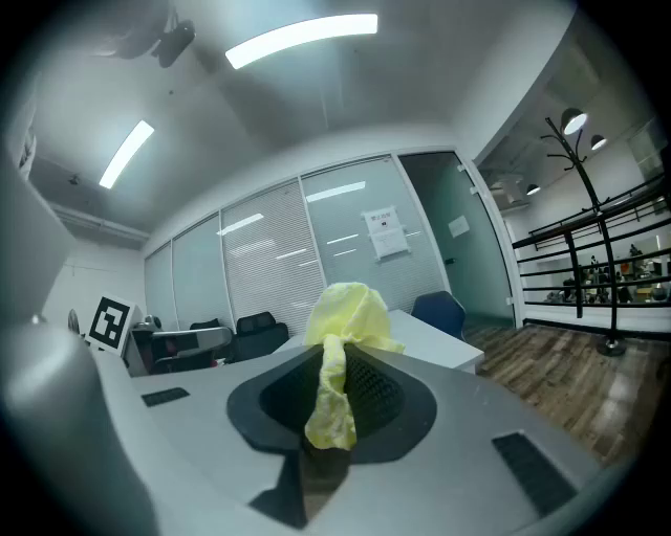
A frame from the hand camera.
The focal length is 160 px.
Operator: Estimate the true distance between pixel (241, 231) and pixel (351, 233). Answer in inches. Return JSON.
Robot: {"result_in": 49.1}
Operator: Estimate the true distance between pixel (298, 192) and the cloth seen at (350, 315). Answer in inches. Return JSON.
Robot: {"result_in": 70.3}
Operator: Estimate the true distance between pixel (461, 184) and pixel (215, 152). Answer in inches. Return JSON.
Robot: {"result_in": 139.6}
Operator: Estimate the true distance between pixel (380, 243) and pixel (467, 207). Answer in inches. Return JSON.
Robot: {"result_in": 55.6}
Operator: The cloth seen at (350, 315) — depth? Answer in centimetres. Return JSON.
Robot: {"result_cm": 11.8}
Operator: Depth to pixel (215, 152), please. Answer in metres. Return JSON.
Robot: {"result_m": 1.778}
